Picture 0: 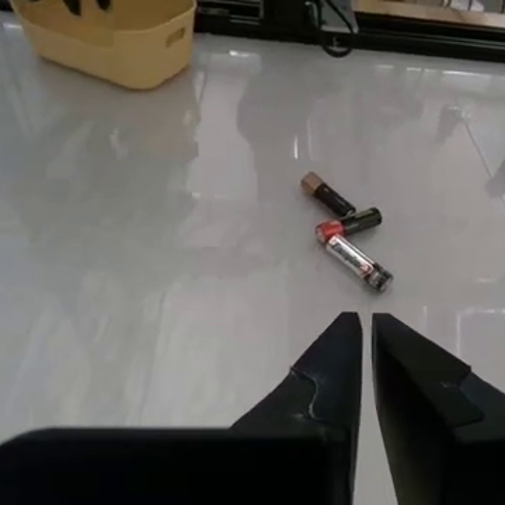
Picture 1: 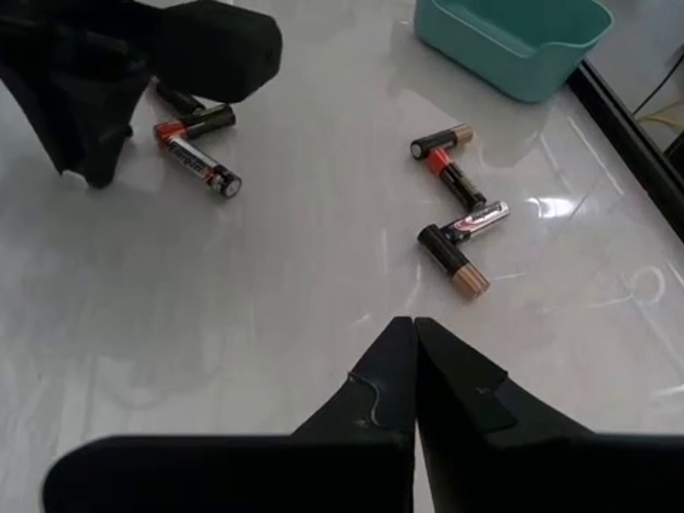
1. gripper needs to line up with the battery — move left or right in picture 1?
left
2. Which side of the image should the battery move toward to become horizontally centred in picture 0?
left
